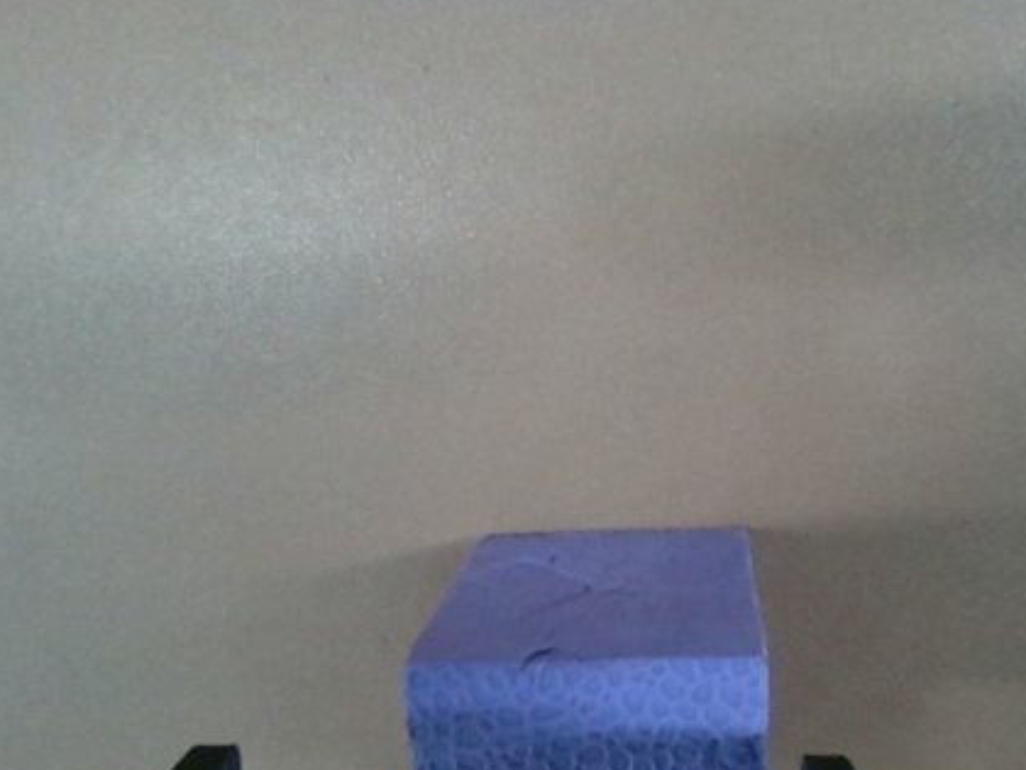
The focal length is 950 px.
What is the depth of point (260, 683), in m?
0.224
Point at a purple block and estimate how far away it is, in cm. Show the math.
Location: (587, 671)
Opposite edges: (414, 752), (763, 748)
Size in pixels = √((763 − 414)² + (752 − 748)²) = 349 px
Physical size ≈ 5.5 cm
Depth = focal length × physical size / size in pixels = 950 × 5.5 / 349 = 15.0 cm
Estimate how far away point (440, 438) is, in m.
0.204
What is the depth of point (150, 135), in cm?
19.6
